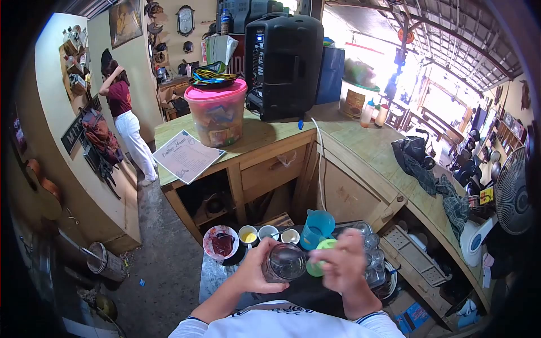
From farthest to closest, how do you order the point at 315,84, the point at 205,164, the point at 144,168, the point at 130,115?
1. the point at 144,168
2. the point at 130,115
3. the point at 315,84
4. the point at 205,164

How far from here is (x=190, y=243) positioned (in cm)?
140.7

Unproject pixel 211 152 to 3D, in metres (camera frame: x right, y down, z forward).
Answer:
(-0.258, -0.052, 0.686)

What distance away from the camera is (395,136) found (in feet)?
2.933

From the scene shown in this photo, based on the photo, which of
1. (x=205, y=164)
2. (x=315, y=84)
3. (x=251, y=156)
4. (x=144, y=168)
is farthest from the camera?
(x=144, y=168)

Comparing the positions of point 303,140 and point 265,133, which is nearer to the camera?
point 265,133

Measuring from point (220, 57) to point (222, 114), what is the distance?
2.776ft

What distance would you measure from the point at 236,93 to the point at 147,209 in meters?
1.894

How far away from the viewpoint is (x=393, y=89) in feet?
9.982

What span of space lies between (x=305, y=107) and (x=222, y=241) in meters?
0.783

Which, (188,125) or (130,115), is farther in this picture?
(130,115)

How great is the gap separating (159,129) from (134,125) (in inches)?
40.75

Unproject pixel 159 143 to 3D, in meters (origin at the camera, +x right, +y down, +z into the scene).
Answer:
(-0.580, -0.106, 0.736)

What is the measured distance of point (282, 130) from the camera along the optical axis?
835 millimetres

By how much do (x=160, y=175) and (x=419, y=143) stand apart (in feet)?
4.166

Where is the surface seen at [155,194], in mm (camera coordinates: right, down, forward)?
(-1468, 374, 1773)

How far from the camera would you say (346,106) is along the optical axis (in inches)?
38.67

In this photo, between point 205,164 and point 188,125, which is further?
point 188,125

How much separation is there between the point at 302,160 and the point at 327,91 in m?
0.562

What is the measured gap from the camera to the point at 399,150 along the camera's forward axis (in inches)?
29.06

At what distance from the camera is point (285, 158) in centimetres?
85.2

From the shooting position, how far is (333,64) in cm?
107.2

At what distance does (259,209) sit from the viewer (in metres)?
1.083
